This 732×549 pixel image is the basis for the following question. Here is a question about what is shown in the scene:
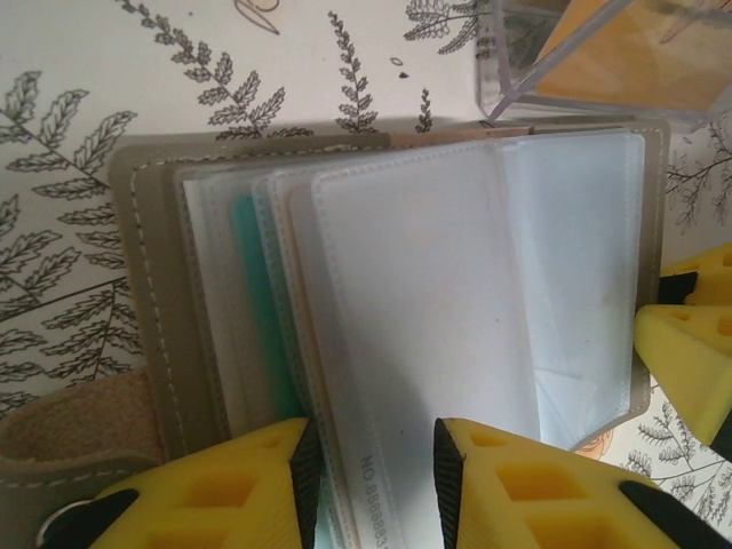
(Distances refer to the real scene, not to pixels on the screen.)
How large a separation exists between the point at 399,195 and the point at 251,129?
0.03 metres

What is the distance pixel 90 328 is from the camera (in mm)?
82

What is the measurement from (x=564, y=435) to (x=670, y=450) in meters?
0.08

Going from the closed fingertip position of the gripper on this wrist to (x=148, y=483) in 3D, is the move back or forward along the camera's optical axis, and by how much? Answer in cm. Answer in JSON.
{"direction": "back", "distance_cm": 2.9}

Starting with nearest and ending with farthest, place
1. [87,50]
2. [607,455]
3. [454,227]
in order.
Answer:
[87,50] → [454,227] → [607,455]

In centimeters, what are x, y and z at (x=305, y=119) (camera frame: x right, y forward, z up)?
(-1.4, 9.7, 3.4)

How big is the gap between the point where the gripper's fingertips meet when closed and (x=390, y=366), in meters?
0.01

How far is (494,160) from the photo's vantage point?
10.9 cm

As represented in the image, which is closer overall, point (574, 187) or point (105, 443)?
point (105, 443)

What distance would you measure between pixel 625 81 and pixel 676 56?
0.052ft

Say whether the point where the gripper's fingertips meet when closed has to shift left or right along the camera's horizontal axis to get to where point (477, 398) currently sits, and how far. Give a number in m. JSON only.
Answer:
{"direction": "right", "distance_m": 0.025}

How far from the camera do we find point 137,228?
0.08 m

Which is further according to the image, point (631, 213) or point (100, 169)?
point (631, 213)

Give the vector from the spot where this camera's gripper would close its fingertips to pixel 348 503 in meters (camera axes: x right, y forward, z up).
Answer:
(-0.006, 0.000, -0.014)

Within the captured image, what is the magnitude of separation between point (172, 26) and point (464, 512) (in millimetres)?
101

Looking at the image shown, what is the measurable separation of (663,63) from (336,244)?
11.8cm

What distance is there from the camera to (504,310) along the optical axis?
4.48 inches

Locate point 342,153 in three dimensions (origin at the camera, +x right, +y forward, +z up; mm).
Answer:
(-6, 99, 27)

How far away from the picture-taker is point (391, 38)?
0.345 feet

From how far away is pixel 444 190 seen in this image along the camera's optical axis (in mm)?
100

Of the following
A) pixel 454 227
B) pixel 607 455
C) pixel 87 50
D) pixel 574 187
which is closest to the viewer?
pixel 87 50

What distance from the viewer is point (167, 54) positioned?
0.274ft

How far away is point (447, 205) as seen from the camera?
0.330 feet

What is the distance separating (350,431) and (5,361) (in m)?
0.06

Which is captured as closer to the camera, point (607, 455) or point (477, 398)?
point (477, 398)

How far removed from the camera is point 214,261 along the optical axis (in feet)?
0.28

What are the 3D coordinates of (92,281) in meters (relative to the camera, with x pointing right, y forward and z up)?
(-0.051, 0.081, -0.001)
